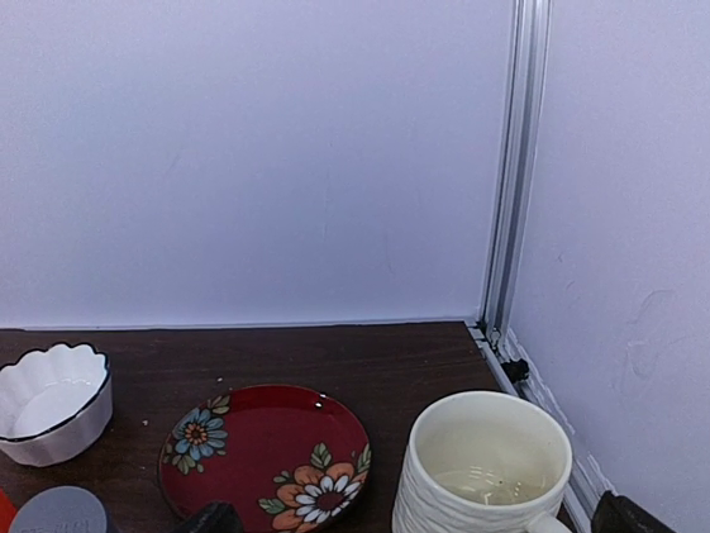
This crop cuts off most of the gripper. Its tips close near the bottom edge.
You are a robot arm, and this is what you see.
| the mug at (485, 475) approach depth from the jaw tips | 14.1 cm |
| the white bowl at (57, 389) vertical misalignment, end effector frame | down: 11.5 cm |
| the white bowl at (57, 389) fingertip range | 40.6 cm |
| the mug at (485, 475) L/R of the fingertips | right |
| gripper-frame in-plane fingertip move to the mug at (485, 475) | right: 4.8 cm, down: 13.2 cm |
